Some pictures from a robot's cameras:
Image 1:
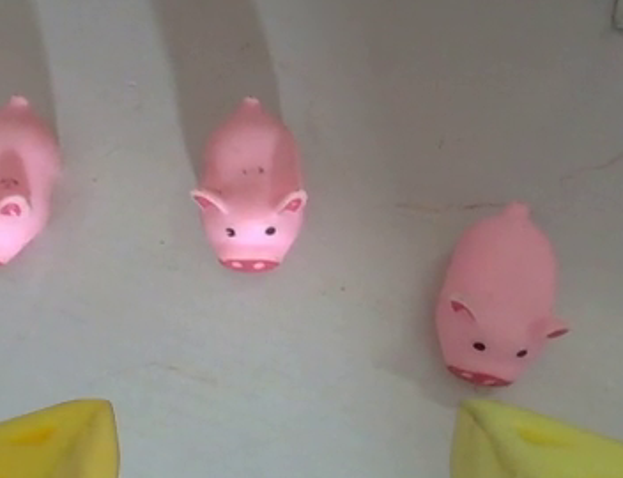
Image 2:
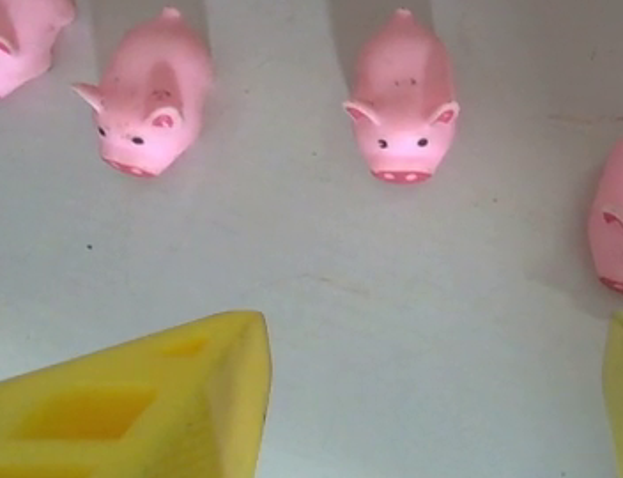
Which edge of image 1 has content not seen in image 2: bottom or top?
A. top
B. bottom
A

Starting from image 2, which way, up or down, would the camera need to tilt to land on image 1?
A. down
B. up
B

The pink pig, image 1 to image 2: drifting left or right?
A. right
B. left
A

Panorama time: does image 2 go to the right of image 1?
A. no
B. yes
A

